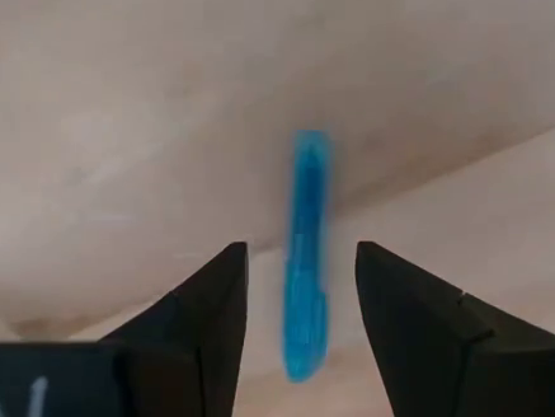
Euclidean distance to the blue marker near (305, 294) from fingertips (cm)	3
